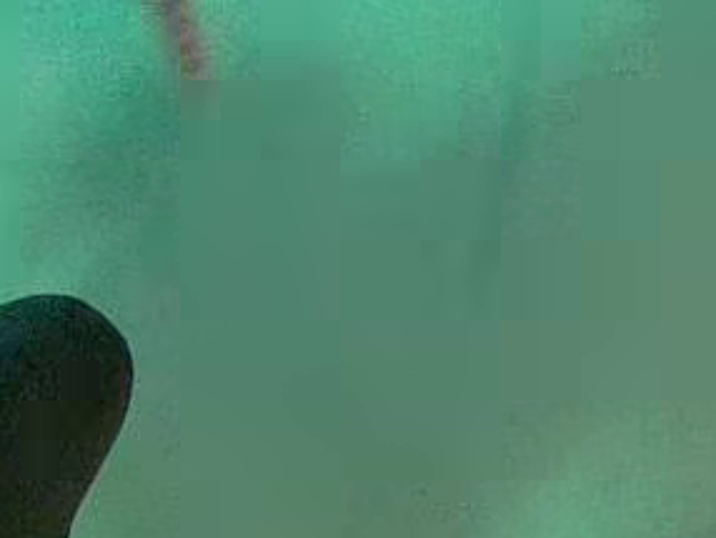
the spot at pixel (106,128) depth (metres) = 0.168
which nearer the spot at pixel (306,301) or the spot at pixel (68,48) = spot at pixel (68,48)
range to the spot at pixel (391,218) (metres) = 0.191
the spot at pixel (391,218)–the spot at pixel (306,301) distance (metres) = 0.023
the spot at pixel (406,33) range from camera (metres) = 0.173
